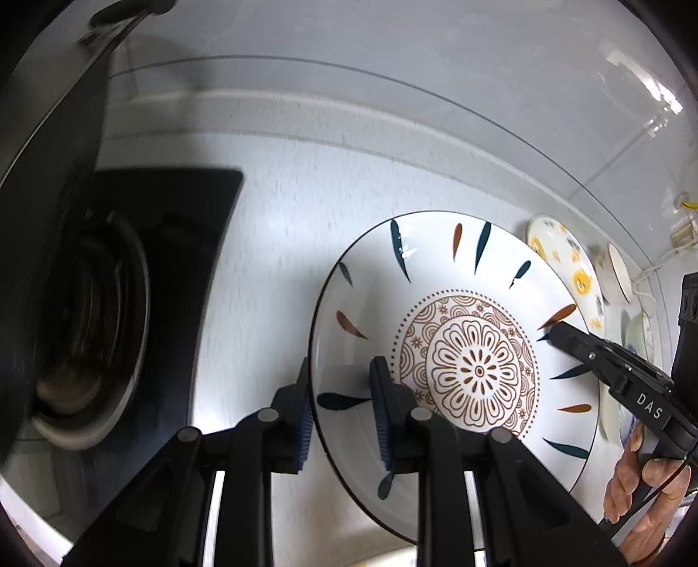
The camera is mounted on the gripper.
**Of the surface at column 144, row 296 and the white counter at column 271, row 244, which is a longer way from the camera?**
The white counter at column 271, row 244 is the more distant one.

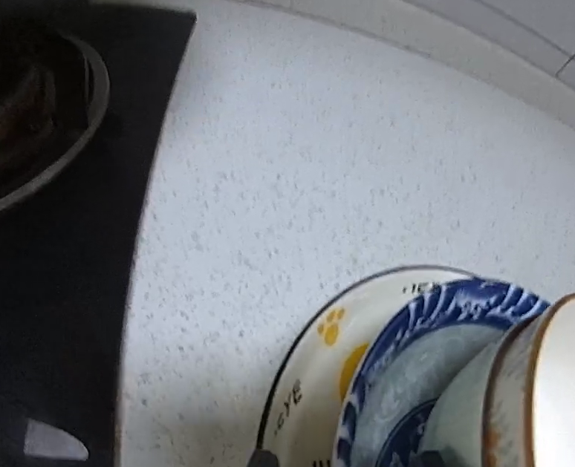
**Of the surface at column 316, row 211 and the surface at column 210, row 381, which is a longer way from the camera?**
The surface at column 316, row 211 is the more distant one.

